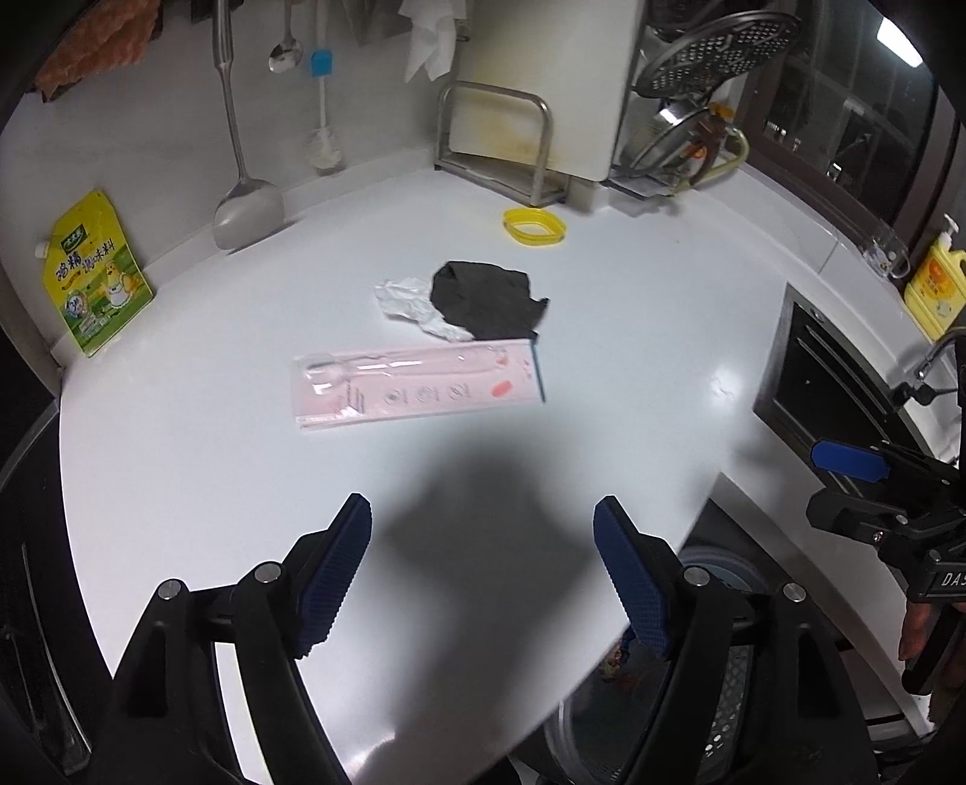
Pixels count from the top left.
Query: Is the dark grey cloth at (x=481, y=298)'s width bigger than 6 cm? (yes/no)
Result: Yes.
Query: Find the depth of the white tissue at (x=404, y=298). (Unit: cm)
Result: 31.7 cm.
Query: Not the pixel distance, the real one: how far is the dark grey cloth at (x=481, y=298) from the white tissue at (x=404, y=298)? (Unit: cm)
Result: 7.5 cm.
